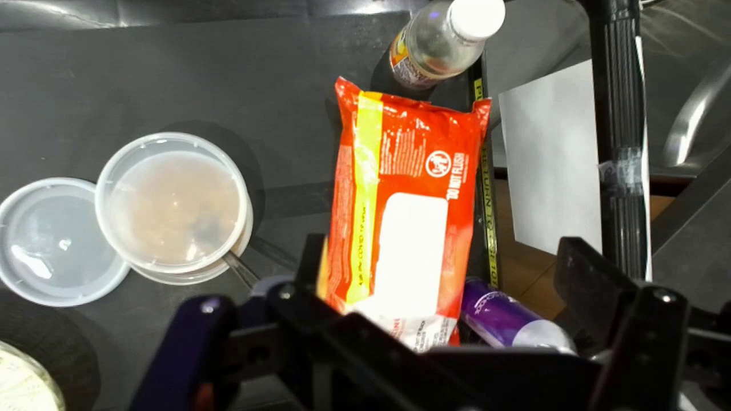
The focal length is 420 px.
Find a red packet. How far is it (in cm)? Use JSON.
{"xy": [405, 211], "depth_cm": 37.5}
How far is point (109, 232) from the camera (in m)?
0.34
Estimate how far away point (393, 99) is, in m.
0.38
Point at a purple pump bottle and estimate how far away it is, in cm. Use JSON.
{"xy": [514, 320], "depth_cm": 34.3}
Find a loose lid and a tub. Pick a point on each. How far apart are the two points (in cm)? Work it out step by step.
Loose lid: at (56, 245), depth ≈ 38.3 cm
Tub: at (171, 205), depth ≈ 36.5 cm
Offset across the image ≈ 11.9 cm
Depth offset = 38.3 - 36.5 = 1.8 cm
Total distance = √(offset across the image² + depth offset²) = √(11.9² + 1.8²) = 12.0 cm
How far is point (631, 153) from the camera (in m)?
0.34
